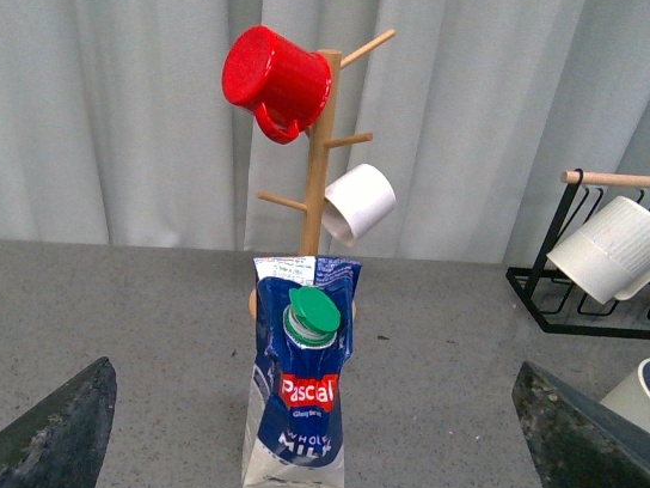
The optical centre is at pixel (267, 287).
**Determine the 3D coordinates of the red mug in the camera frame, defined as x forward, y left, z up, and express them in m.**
(0.381, -0.010, 0.167)

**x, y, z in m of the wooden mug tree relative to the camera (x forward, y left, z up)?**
(0.454, -0.052, 0.150)

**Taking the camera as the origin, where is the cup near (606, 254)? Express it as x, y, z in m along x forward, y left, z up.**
(0.510, -0.366, 0.037)

